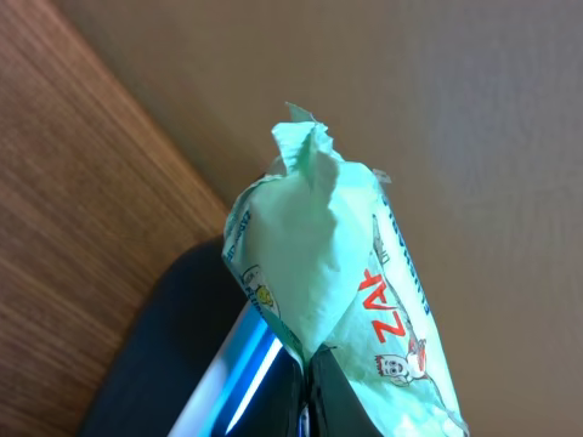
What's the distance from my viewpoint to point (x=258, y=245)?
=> 8.7 centimeters
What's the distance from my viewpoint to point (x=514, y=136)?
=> 17.4 centimeters
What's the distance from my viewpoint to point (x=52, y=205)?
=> 15.2 centimeters
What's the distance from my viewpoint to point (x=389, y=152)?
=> 19.5 centimeters
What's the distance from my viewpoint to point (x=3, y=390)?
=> 12.6 centimeters
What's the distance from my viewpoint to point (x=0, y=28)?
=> 15.0 centimeters
